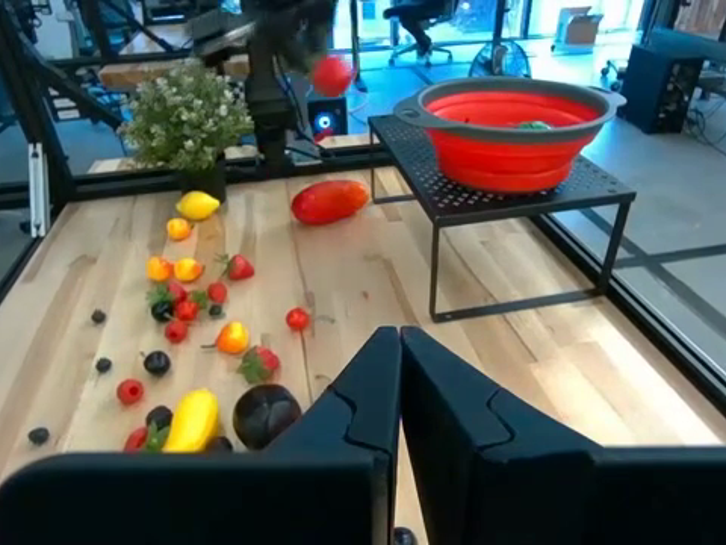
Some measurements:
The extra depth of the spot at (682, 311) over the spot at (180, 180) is 104.7 cm.
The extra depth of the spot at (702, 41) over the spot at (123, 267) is 231.6 cm.
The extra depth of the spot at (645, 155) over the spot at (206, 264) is 230.5 cm.
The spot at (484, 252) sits 66.5 cm from the camera.
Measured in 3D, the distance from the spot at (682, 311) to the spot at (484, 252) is 153.8 cm.
